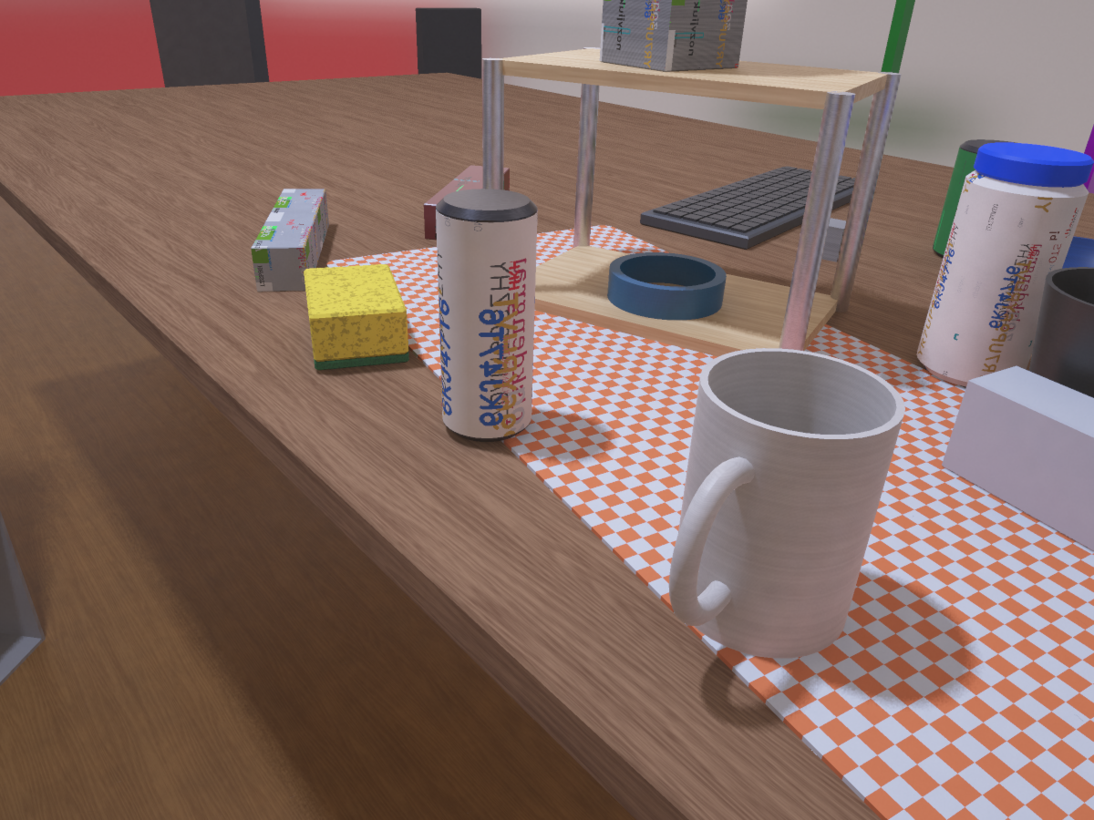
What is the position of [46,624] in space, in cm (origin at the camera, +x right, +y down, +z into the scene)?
(-87.9, 37.7, 141.6)

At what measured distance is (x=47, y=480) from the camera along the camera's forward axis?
1.802m

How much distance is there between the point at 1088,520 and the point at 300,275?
22.30 inches

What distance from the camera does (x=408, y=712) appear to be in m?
1.277

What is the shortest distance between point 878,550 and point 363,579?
129.6cm

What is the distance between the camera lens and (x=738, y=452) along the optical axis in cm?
29.0

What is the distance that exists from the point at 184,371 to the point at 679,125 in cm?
116.1

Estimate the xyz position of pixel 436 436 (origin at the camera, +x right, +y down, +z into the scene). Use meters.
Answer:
(-0.065, 0.016, 0.471)

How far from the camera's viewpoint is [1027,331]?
1.717ft

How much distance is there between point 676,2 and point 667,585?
14.95 inches

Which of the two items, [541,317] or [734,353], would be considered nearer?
[734,353]

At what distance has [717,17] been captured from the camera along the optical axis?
0.549 meters

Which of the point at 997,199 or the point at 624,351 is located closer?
the point at 997,199

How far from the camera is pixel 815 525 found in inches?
11.49

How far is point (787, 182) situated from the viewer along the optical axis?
1.022m

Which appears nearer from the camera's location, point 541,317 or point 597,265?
point 541,317

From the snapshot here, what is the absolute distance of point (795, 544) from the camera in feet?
0.972
